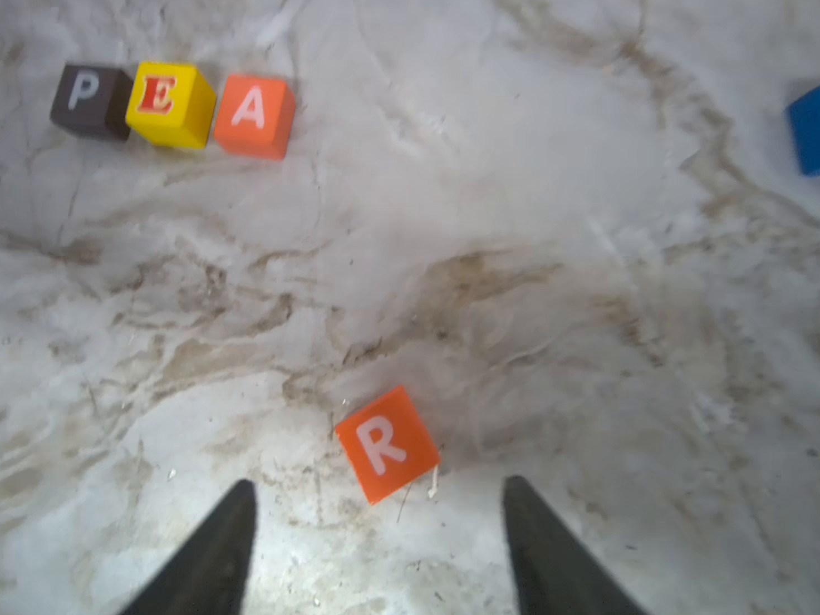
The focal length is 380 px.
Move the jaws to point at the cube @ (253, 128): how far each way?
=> 5.9 cm to the left and 7.2 cm up.
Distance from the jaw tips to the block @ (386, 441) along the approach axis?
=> 3.8 cm.
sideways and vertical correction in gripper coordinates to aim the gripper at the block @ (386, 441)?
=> 0.1 cm to the right and 2.3 cm down.
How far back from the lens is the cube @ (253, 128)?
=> 16.8 cm.
